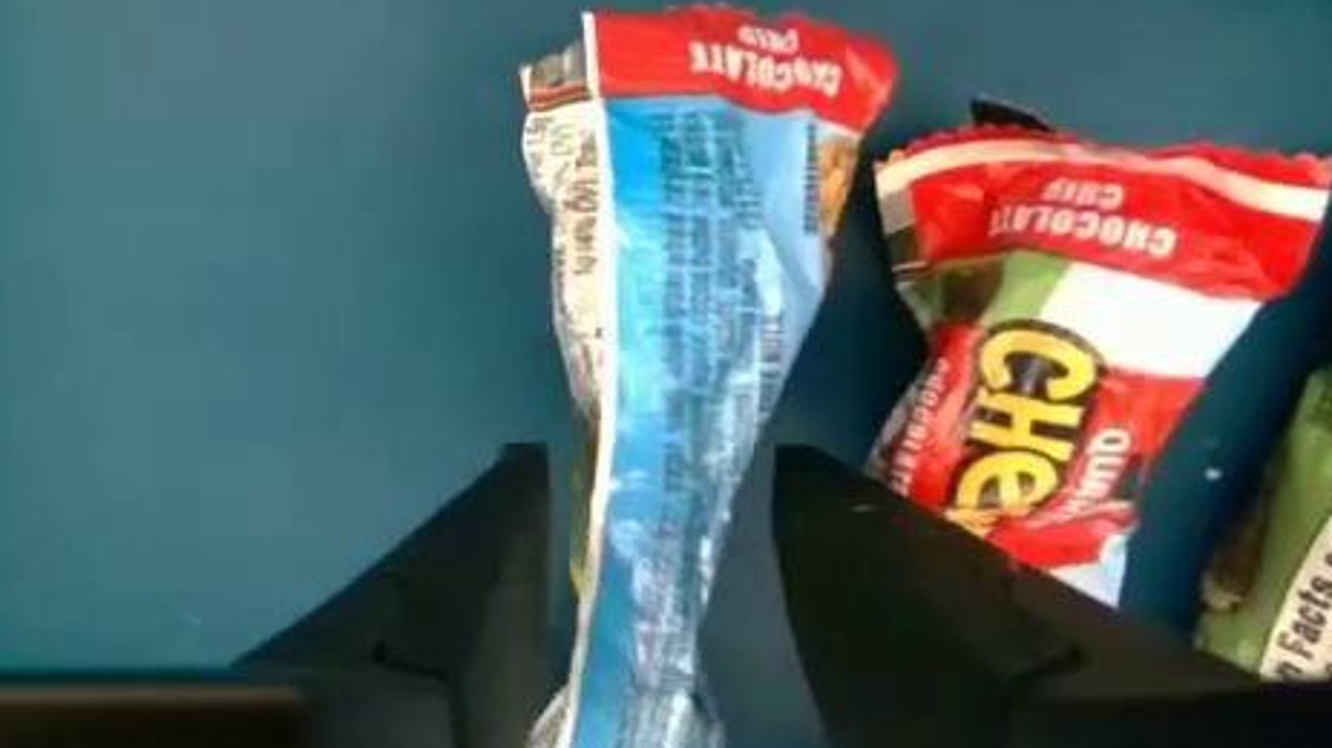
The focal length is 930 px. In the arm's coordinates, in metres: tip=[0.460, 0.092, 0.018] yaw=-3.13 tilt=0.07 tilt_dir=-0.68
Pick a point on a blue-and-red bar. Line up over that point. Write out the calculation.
Blue-and-red bar: pixel (686, 317)
Going straight down, the gripper lands at: (664, 479)
Offset right in the picture ≈ 0.001 m
Offset up in the picture ≈ 0.025 m
Picture right, in the arm's axes = (cos(yaw), sin(yaw)) = (cos(-3.13), sin(-3.13)) = (-1.000, -0.012)
Picture up, in the arm's axes = (-sin(yaw), cos(yaw)) = (0.012, -1.000)
Move = offset right × picture right + offset up × picture up = 0.001 × (-1.000, -0.012) + 0.025 × (0.012, -1.000) = (-0.001, -0.025) m
New position = tip + move = (0.460, 0.092) + (-0.001, -0.025) = (0.459, 0.067) m
Distance to move = √((-0.001)² + (-0.025)²) = 0.025 m
Lined up to begin with (within 0.02 m)? 0.025 ≥ 0.02, so no
